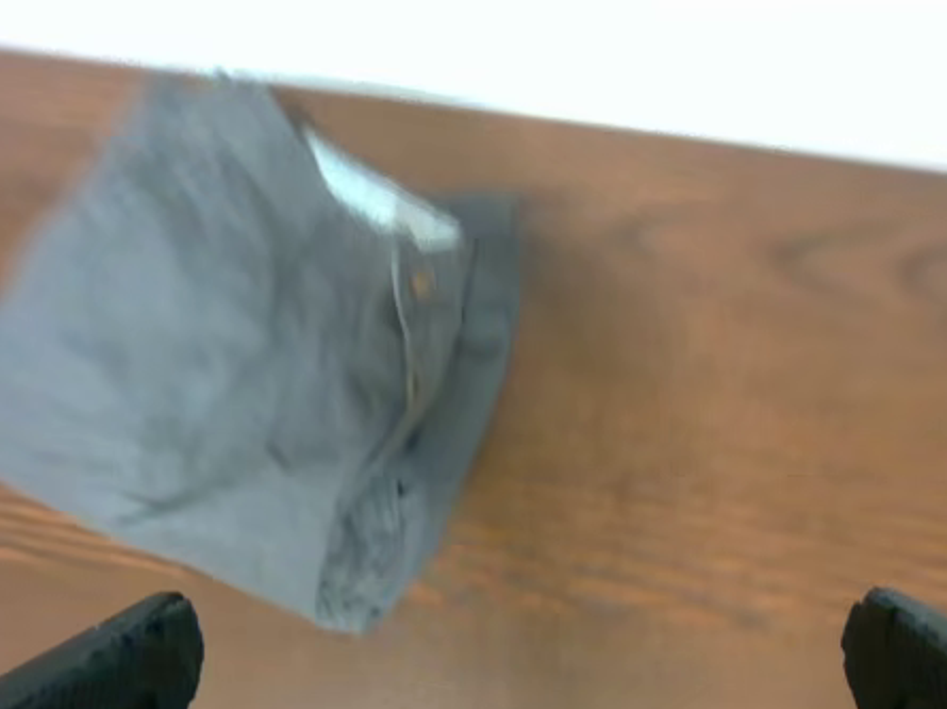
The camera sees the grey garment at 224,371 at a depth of 370mm.
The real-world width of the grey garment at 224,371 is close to 249mm.
